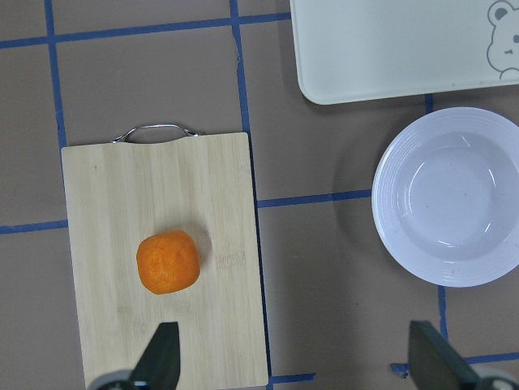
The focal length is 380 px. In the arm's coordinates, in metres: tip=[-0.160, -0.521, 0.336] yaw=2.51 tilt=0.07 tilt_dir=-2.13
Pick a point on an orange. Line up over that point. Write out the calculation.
Orange: at (168, 260)
Where the gripper would land: (272, 230)
Error right in the picture ≈ -0.121 m
Error up in the picture ≈ -0.026 m
Picture right, in the arm's axes = (cos(yaw), sin(yaw)) = (cos(2.51), sin(2.51)) = (-0.807, 0.590)
Picture up, in the arm's axes = (-sin(yaw), cos(yaw)) = (-0.590, -0.807)
Move = error right × picture right + error up × picture up = -0.121 × (-0.807, 0.590) + (-0.026) × (-0.590, -0.807) = (0.113, -0.050) m
New position = tip + move = (-0.160, -0.521) + (0.113, -0.050) = (-0.047, -0.571) m
Distance to move = √(0.113² + (-0.050)²) = 0.124 m
Lined up before the move (within 0.02 m)? 0.124 ≥ 0.02, so no
